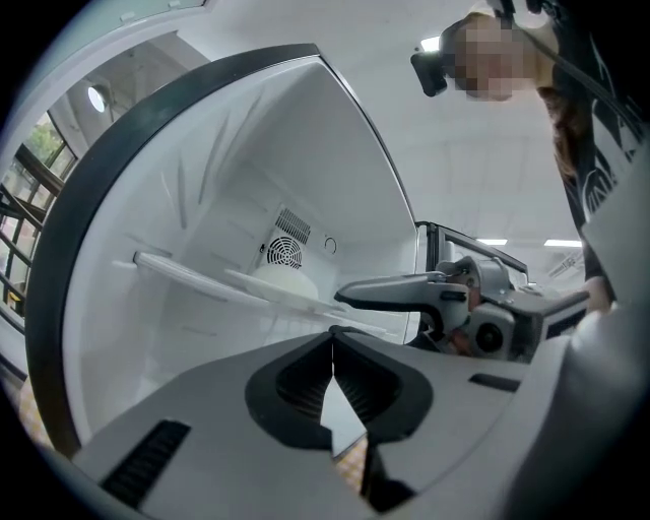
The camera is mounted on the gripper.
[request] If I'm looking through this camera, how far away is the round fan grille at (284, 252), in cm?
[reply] The camera is 30.2 centimeters from the round fan grille at (284, 252).
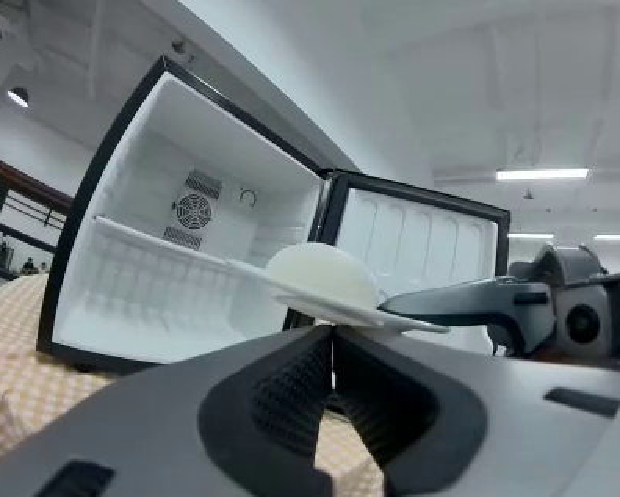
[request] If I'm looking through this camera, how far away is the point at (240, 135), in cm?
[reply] The camera is 40.0 centimeters from the point at (240, 135).
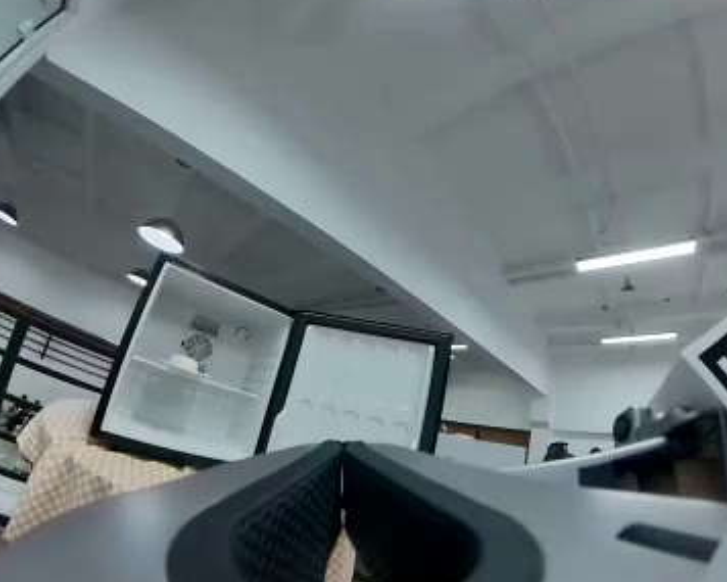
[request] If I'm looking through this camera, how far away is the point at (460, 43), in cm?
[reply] The camera is 201.7 centimeters from the point at (460, 43).
